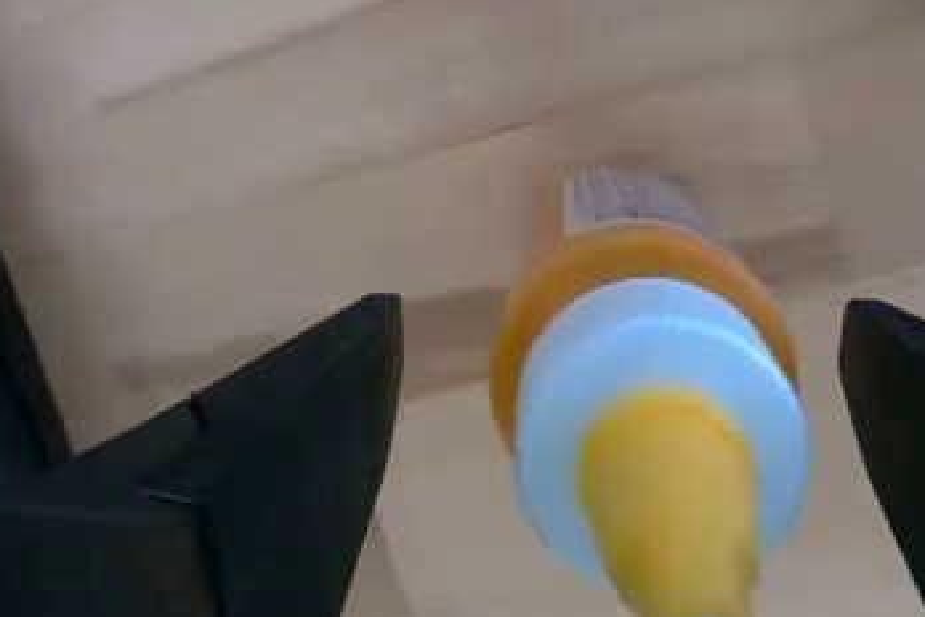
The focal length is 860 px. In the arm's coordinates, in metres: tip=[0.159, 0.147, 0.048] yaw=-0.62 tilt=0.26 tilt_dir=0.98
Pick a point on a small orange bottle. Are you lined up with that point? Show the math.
Small orange bottle: pixel (647, 410)
Where the gripper would land: (619, 334)
Error right in the picture ≈ -0.001 m
Error up in the picture ≈ 0.003 m
Picture right, in the arm's axes = (cos(yaw), sin(yaw)) = (cos(-0.62), sin(-0.62)) = (0.814, -0.581)
Picture up, in the arm's axes = (-sin(yaw), cos(yaw)) = (0.581, 0.814)
Move = error right × picture right + error up × picture up = -0.001 × (0.814, -0.581) + 0.003 × (0.581, 0.814) = (0.001, 0.003) m
New position = tip + move = (0.159, 0.147) + (0.001, 0.003) = (0.160, 0.150) m
Distance to move = √(0.001² + 0.003²) = 0.003 m
Lined up (within 0.02 m)? 0.003 < 0.02, so yes
